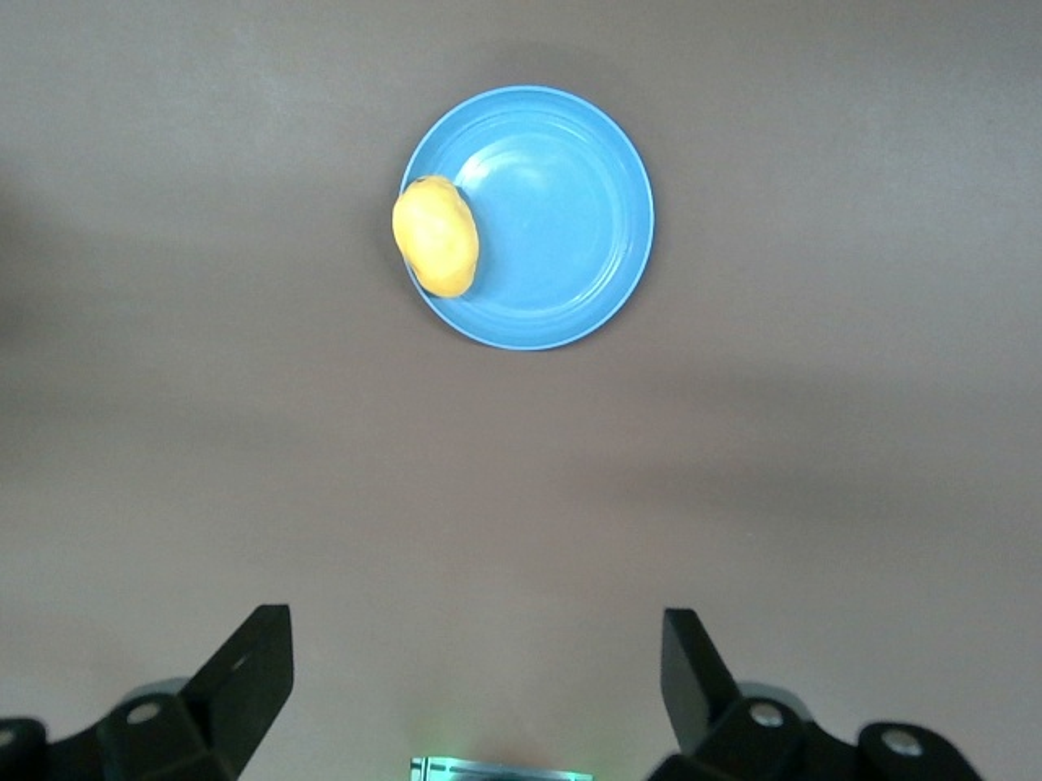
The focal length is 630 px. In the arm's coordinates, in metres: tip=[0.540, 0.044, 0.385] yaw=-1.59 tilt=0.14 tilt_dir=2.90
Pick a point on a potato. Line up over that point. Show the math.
Potato: pixel (437, 238)
Going straight down, the gripper lands at: (521, 351)
Gap right in the picture ≈ -0.058 m
Gap up in the picture ≈ 0.094 m
Picture right, in the arm's axes = (cos(yaw), sin(yaw)) = (cos(-1.59), sin(-1.59)) = (-0.019, -1.000)
Picture up, in the arm's axes = (-sin(yaw), cos(yaw)) = (1.000, -0.019)
Move = gap right × picture right + gap up × picture up = -0.058 × (-0.019, -1.000) + 0.094 × (1.000, -0.019) = (0.095, 0.056) m
Goal = tip + move = (0.540, 0.044) + (0.095, 0.056) = (0.635, 0.100) m
Length of the move = √(0.095² + 0.056²) = 0.110 m
Lined up already (within 0.02 m)? 0.110 ≥ 0.02, so no
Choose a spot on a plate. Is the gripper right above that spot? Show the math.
Plate: pixel (562, 212)
Going straight down, the gripper lands at: (521, 351)
Gap right in the picture ≈ 0.034 m
Gap up in the picture ≈ 0.113 m
Picture right, in the arm's axes = (cos(yaw), sin(yaw)) = (cos(-1.59), sin(-1.59)) = (-0.019, -1.000)
Picture up, in the arm's axes = (-sin(yaw), cos(yaw)) = (1.000, -0.019)
Move = gap right × picture right + gap up × picture up = 0.034 × (-0.019, -1.000) + 0.113 × (1.000, -0.019) = (0.112, -0.036) m
Goal = tip + move = (0.540, 0.044) + (0.112, -0.036) = (0.652, 0.008) m
Length of the move = √(0.112² + (-0.036)²) = 0.118 m
Lined up (within 0.02 m)? 0.118 ≥ 0.02, so no
